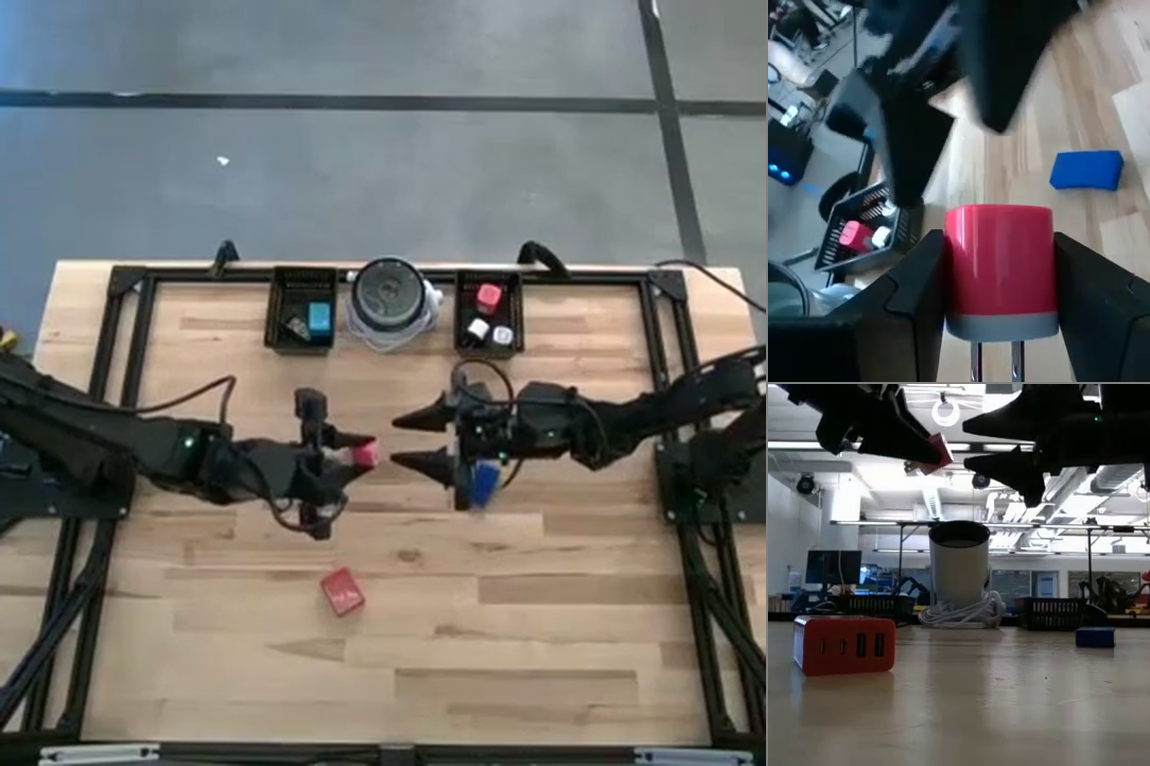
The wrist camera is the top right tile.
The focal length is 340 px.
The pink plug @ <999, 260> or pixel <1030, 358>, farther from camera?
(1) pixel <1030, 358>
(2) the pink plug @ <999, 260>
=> 1
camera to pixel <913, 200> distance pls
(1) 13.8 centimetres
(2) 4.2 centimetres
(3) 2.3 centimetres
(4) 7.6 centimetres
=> 1
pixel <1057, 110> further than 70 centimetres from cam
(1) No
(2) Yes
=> 1
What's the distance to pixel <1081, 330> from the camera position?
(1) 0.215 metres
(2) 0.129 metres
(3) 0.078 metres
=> 3
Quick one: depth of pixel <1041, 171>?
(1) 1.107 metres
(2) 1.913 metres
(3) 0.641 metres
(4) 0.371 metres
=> 4
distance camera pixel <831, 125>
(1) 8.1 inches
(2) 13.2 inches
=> 1
